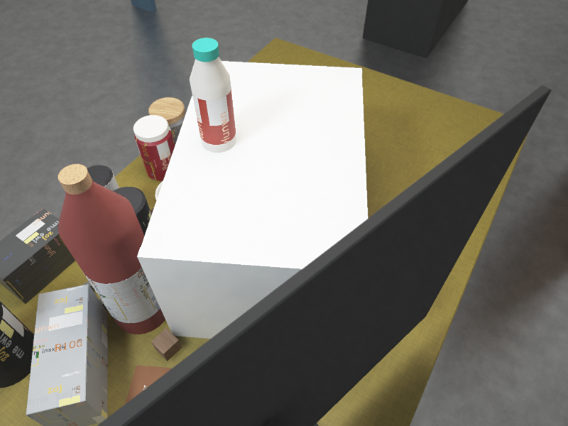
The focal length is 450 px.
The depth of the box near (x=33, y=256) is 0.698 metres.
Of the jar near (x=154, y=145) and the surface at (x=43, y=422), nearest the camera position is the surface at (x=43, y=422).
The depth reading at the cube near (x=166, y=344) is 0.659 metres.
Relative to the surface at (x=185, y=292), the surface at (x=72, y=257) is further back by 0.187 metres.
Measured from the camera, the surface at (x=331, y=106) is 0.698 metres away.
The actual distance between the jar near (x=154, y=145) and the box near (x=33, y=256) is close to 0.272 metres.
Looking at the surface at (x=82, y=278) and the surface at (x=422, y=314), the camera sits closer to the surface at (x=422, y=314).
